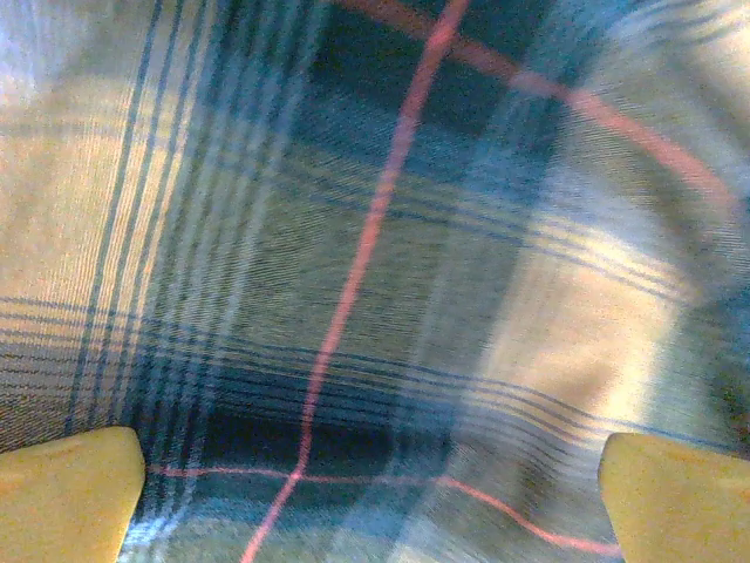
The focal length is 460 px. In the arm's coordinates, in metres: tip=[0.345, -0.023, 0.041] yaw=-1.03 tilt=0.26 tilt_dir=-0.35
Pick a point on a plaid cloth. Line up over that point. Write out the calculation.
Plaid cloth: at (373, 255)
Spot straight below the gripper: (355, 404)
Offset right in the image ≈ 0.005 m
Offset up in the image ≈ 0.035 m
Image right, in the arm's axes = (cos(yaw), sin(yaw)) = (cos(-1.03), sin(-1.03)) = (0.515, -0.857)
Image up, in the arm's axes = (-sin(yaw), cos(yaw)) = (0.857, 0.515)
Move = offset right × image right + offset up × image up = 0.005 × (0.515, -0.857) + 0.035 × (0.857, 0.515) = (0.033, 0.014) m
Target = tip + move = (0.345, -0.023) + (0.033, 0.014) = (0.378, -0.009) m
Length of the move = √(0.033² + 0.014²) = 0.036 m
Lined up before moving (within 0.02 m)? 0.036 ≥ 0.02, so no
